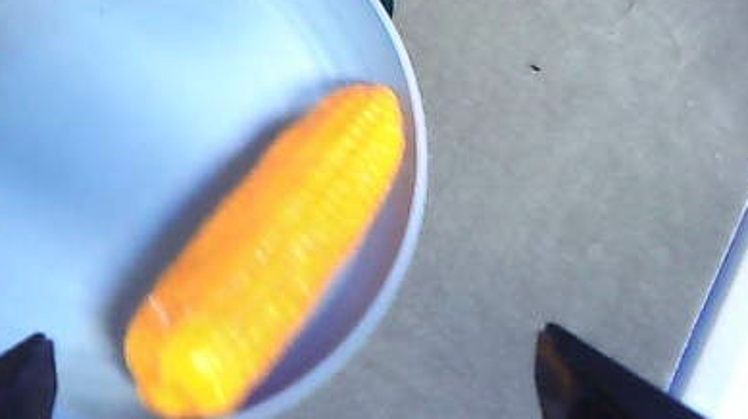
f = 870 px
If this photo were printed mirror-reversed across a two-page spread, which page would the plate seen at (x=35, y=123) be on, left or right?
right
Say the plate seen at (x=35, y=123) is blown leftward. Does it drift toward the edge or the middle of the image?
the edge
